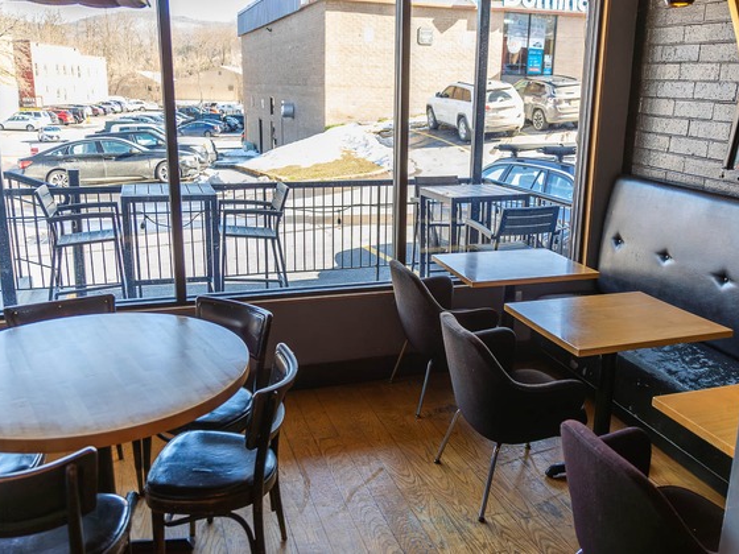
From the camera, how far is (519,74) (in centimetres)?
397

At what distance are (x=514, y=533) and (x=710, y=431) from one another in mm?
1047

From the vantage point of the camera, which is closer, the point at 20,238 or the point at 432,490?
the point at 432,490

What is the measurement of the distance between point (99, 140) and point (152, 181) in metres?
0.33

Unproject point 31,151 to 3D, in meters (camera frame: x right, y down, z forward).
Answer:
(-1.69, -0.63, 3.36)

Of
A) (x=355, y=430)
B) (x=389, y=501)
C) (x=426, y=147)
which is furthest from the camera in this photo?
(x=426, y=147)

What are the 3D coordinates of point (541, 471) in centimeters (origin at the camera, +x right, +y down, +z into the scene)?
(79, 89, 294)

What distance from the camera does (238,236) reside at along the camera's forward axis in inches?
161

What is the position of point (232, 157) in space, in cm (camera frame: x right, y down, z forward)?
(-77, -68, 375)

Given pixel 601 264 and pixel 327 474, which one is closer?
pixel 327 474

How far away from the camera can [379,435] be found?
3260 mm

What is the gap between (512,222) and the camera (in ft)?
13.0

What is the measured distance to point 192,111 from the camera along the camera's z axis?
3.45 metres

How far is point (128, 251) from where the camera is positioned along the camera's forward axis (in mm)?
3801

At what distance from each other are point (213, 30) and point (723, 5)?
2.60m

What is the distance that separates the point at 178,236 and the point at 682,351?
2.64 meters

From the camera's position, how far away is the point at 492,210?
406cm

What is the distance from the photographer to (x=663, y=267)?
3.46m

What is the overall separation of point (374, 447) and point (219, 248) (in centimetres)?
160

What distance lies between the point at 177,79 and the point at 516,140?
205 centimetres

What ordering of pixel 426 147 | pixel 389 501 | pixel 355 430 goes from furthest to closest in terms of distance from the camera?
pixel 426 147, pixel 355 430, pixel 389 501

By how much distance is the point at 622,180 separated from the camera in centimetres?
387
